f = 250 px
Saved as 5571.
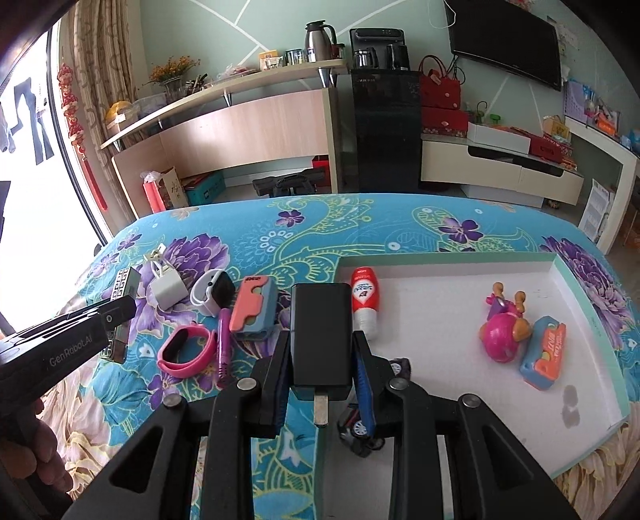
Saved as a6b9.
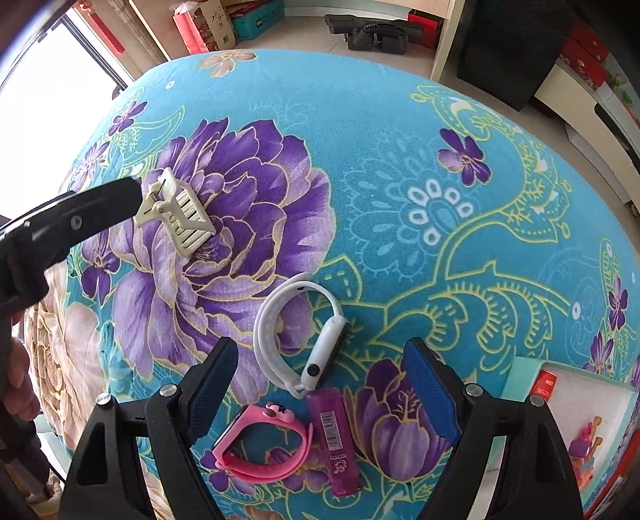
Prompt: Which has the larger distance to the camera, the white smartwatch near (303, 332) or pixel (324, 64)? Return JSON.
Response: {"value": "pixel (324, 64)"}

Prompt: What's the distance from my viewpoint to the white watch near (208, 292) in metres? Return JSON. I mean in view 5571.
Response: {"value_m": 0.229}

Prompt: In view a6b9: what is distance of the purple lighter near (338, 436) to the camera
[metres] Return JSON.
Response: {"value_m": 0.118}

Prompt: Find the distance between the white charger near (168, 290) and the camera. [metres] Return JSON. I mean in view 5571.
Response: {"value_m": 0.255}

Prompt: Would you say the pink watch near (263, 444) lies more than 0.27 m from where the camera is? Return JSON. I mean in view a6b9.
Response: {"value": false}

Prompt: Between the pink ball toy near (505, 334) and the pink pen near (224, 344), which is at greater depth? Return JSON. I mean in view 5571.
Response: {"value": "pink pen"}

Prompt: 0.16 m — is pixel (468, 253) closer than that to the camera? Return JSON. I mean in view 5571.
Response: {"value": false}

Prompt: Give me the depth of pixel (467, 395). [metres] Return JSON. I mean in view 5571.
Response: {"value_m": 0.067}

